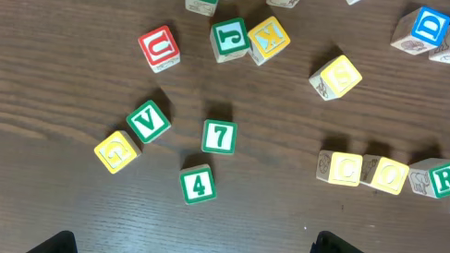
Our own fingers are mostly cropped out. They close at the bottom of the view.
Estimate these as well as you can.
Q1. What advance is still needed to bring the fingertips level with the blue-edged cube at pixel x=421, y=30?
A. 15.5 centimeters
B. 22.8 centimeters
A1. B. 22.8 centimeters

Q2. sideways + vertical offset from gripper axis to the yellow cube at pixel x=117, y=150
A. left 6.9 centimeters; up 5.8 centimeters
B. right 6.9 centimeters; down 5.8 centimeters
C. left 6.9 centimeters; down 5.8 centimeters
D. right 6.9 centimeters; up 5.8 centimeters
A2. C. left 6.9 centimeters; down 5.8 centimeters

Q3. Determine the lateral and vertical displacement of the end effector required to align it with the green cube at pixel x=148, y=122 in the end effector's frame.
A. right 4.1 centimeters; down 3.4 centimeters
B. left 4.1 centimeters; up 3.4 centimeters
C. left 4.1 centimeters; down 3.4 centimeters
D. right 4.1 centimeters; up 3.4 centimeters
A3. C. left 4.1 centimeters; down 3.4 centimeters

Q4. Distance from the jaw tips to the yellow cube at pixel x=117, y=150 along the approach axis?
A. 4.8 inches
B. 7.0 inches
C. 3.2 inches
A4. B. 7.0 inches

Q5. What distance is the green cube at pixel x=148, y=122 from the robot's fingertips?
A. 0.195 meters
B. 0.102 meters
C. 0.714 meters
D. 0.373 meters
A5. A. 0.195 meters

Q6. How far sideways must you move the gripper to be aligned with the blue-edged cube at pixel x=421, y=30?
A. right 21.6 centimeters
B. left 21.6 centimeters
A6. A. right 21.6 centimeters

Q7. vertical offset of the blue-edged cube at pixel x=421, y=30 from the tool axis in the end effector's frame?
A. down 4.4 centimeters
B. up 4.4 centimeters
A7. B. up 4.4 centimeters

